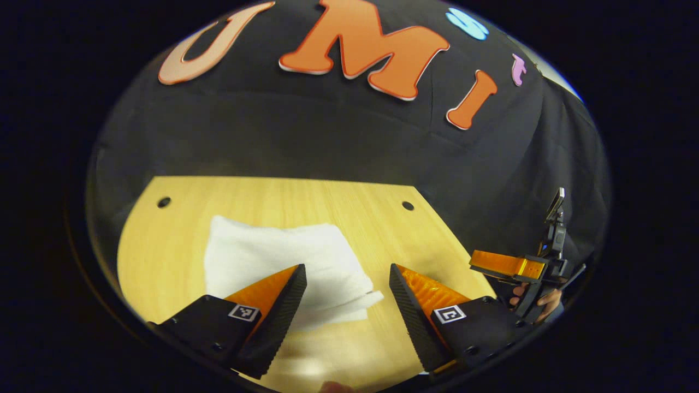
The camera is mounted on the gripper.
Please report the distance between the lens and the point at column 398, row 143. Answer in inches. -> about 18.4 inches
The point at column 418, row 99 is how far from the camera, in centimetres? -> about 34.3 centimetres
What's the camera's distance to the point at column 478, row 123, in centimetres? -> about 39.3 centimetres
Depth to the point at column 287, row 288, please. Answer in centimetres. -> about 10.3 centimetres
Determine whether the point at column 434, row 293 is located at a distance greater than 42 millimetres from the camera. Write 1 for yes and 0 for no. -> 1
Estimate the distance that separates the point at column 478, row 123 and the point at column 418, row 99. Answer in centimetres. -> about 24.6 centimetres
